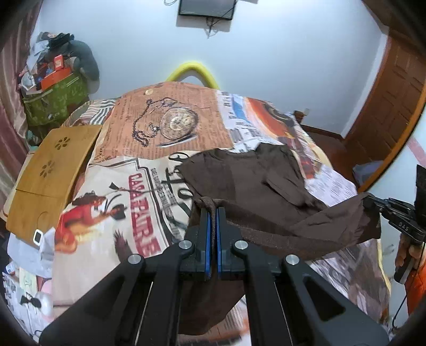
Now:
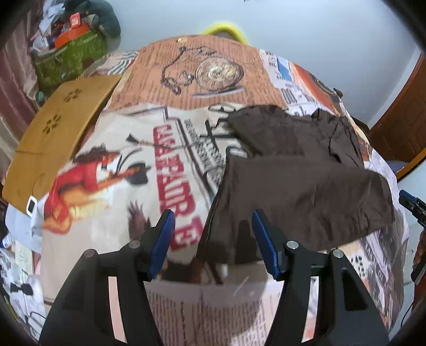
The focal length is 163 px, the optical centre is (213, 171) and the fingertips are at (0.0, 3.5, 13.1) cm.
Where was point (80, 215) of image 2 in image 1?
[82, 240]
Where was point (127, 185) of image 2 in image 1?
[112, 220]
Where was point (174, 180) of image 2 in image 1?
[142, 215]
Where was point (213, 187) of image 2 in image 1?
[165, 218]
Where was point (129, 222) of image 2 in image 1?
[115, 243]
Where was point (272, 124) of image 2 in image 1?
[212, 167]
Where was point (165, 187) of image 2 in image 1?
[136, 220]
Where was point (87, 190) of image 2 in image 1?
[86, 224]
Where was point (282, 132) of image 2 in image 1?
[220, 172]
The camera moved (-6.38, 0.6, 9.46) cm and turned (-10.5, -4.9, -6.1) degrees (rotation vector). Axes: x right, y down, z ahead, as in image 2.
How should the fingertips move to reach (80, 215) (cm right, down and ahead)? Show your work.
Match in image 1: (82, 240)
Lens distortion: too large to triangulate
Estimated depth ~ 13.7 cm
Right of the camera ~ -15.5 cm
Down from the camera ~ 5.1 cm
Offset = (right, down, depth) - fingertips = (-15.5, 5.1, 13.7) - (0.0, 3.5, 13.1) = (-15.5, 1.6, 0.6) cm
Would closing now pinch that exact spot? no
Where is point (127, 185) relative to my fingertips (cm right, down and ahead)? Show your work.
Match in image 1: (112, 220)
Lens distortion: too large to triangulate
Estimated depth ~ 17.8 cm
Right of the camera ~ -10.4 cm
Down from the camera ~ 1.7 cm
Offset = (right, down, depth) - fingertips = (-10.4, 1.7, 17.8) - (0.0, 3.5, 13.1) = (-10.4, -1.8, 4.7) cm
Would closing now pinch that exact spot? no
